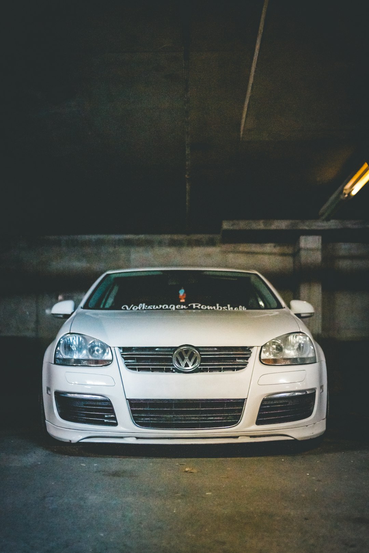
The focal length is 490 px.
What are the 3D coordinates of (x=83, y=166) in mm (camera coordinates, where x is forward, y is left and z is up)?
(7562, 1578, 1716)

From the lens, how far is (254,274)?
5.07m

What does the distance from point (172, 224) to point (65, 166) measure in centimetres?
325

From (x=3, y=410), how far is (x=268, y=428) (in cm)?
340

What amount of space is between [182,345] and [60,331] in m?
1.01

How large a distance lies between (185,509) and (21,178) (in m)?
6.55

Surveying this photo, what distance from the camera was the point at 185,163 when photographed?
7.45 m

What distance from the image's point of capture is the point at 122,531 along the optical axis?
2.44 meters

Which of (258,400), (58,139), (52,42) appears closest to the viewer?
(258,400)

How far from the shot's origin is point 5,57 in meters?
4.99

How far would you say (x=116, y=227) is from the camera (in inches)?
414

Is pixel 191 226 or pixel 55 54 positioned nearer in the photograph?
pixel 55 54

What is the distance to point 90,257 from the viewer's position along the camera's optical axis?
11.1 metres

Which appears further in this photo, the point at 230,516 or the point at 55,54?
the point at 55,54

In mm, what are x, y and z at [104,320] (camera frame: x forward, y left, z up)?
(3789, 622, -340)

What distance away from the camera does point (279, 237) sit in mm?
10688

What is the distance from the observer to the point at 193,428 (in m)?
3.21

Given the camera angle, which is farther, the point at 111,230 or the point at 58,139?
the point at 111,230

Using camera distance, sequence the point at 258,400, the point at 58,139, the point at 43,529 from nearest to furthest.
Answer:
1. the point at 43,529
2. the point at 258,400
3. the point at 58,139

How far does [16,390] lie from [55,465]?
340cm

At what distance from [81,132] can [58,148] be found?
0.59 metres

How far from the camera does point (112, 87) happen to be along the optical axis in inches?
215

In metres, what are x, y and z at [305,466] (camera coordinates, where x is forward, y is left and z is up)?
(3.44, -0.86, -1.35)
